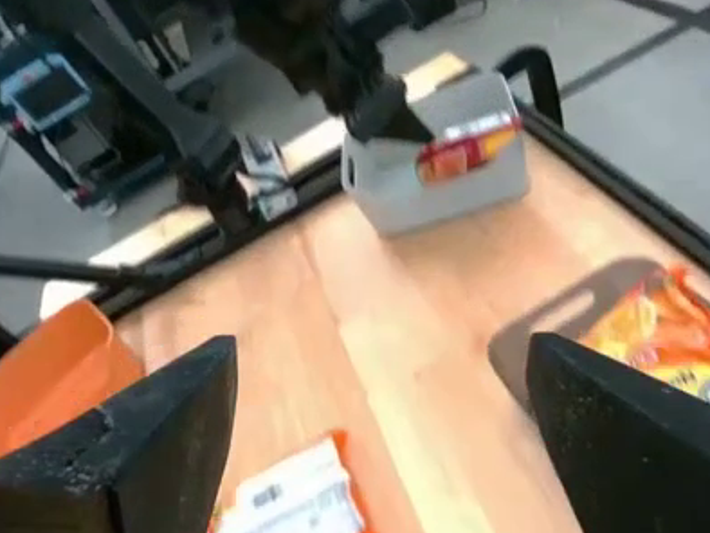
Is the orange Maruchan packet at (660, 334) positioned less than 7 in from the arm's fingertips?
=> nope
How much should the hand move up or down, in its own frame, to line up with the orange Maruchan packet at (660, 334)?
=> down: 4.9 in
